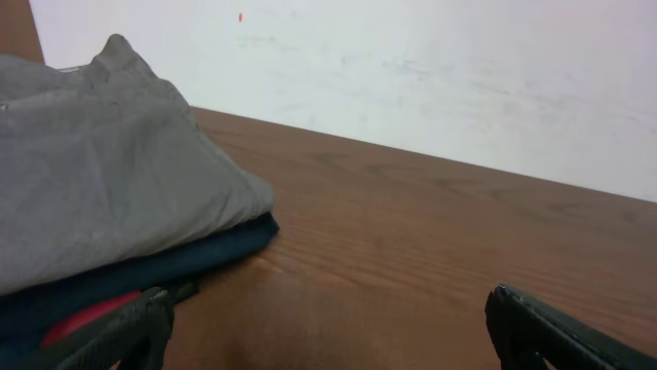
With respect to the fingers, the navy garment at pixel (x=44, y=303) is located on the left.
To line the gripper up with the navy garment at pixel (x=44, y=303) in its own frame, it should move 14cm to the left and 6cm down.
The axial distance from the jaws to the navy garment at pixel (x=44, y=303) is 5cm.
